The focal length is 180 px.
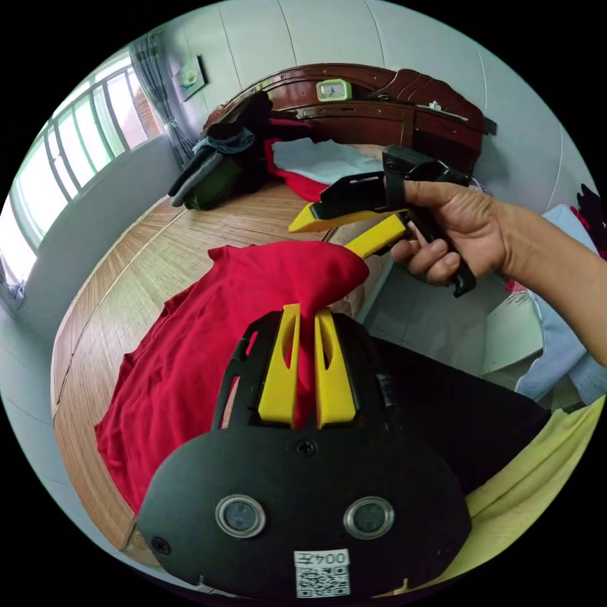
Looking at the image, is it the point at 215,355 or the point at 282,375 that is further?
the point at 215,355

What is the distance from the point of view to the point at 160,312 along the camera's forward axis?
0.414 meters

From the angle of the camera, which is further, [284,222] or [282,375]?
[284,222]

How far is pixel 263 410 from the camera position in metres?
0.062

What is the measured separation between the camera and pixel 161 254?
570 millimetres

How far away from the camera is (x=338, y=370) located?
79 mm

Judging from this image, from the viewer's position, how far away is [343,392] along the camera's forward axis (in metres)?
0.069

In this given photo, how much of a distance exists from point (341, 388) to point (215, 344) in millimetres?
279

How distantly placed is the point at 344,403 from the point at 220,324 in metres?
0.306

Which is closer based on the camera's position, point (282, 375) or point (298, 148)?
point (282, 375)

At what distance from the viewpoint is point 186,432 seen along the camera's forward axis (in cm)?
21.5

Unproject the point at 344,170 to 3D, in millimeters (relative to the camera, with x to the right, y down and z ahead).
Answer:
(151, -531, 556)

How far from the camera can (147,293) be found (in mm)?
466

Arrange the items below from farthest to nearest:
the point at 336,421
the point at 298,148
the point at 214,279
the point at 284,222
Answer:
the point at 298,148
the point at 284,222
the point at 214,279
the point at 336,421

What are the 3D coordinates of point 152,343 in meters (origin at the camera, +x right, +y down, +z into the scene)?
(-0.368, 0.082, 0.332)

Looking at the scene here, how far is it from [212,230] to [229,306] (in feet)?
1.359

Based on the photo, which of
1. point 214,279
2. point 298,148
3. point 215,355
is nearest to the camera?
point 215,355

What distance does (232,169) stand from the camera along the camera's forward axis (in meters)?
0.627

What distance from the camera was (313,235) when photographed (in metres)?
0.414

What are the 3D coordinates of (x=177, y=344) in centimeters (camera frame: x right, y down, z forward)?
(-26.7, 7.5, 31.5)

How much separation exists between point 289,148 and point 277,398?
1.057 m

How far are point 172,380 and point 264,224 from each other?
19.34 inches
